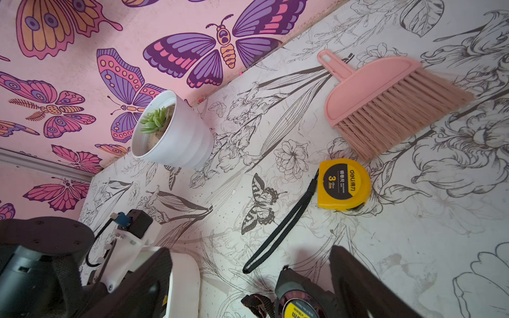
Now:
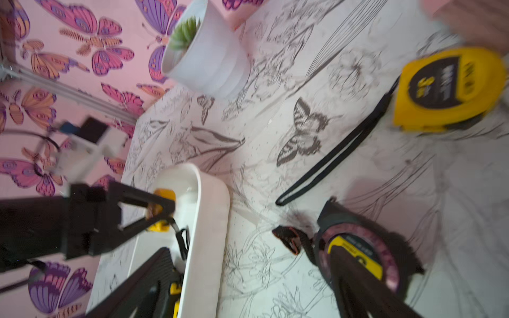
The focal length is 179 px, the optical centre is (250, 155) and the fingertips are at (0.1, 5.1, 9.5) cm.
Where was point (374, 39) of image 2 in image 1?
[302, 135]
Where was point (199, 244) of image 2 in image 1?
out of view
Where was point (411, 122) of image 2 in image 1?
[327, 206]
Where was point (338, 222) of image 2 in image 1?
[289, 290]
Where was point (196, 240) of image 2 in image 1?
[170, 317]
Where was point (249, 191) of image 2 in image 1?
[219, 259]
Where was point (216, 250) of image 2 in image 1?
out of view
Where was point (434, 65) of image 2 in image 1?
[335, 167]
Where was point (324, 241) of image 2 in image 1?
[281, 307]
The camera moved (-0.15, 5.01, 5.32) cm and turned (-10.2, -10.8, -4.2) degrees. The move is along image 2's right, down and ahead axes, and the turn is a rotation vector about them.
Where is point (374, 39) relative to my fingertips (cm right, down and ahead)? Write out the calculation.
Match in image 1: (302, 135)
Lens distortion: small, but non-square pixels can throw off triangulation
Depth ≈ 19.7 cm
Right of the camera ≈ 13.7 cm
Down from the camera ≈ -11.9 cm
From the fingertips = (right, down, depth) - fingertips = (13.7, -11.9, 19.7) - (0.1, 5.1, 9.5) = (13.6, -17.0, 10.2) cm
If I closed now, would that point be between the fingertips? no
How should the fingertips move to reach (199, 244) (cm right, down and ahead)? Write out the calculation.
Match in image 1: out of view, so can't triangulate
Depth ≈ 20.8 cm
Right of the camera ≈ -5.9 cm
Down from the camera ≈ 9.7 cm
From the fingertips = (right, down, depth) - fingertips = (-5.9, 9.7, 20.8) - (0.1, 5.1, 9.5) = (-6.0, 4.6, 11.3) cm
If I closed now, would that point be between the fingertips? no
